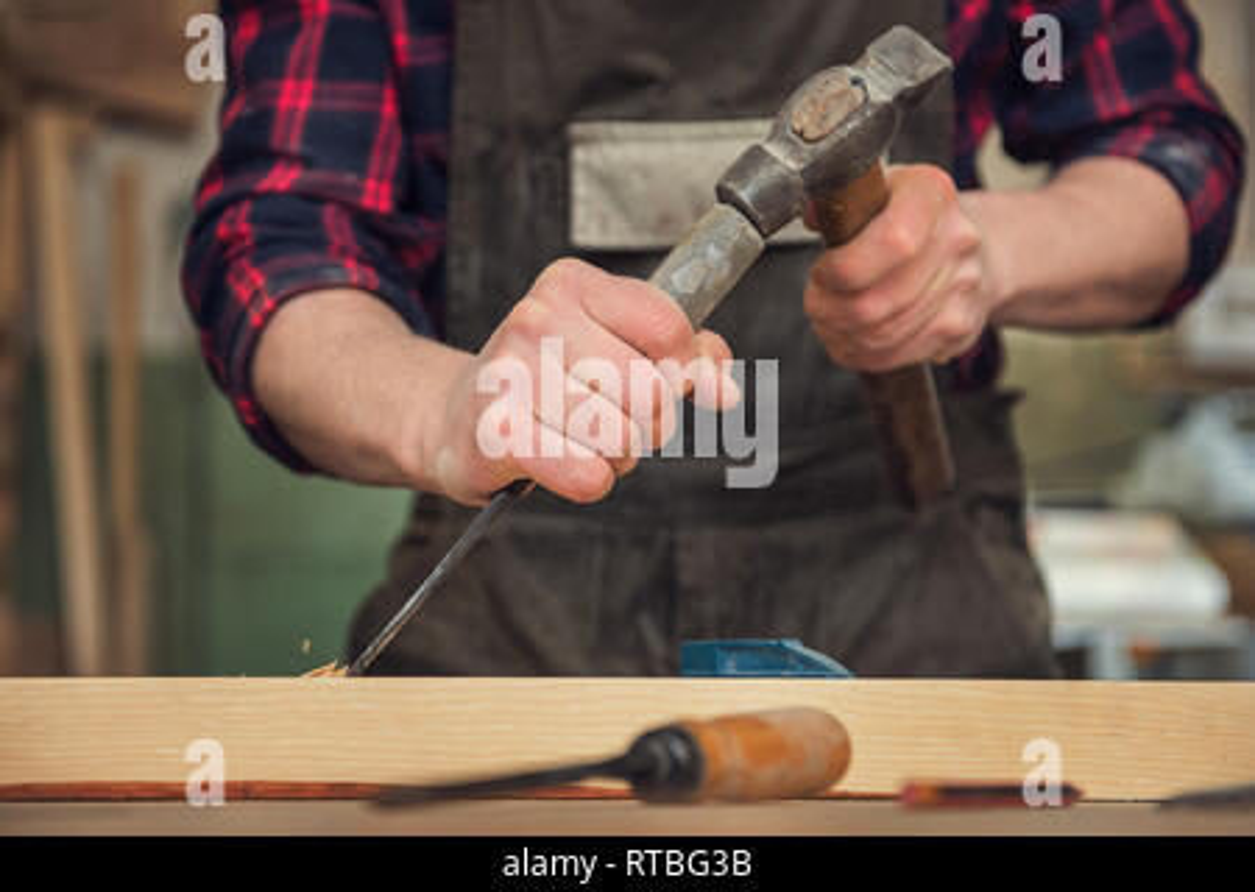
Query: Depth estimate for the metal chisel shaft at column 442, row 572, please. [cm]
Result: Approximately 112.3 centimeters.
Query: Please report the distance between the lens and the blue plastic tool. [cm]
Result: Approximately 114.0 centimeters.
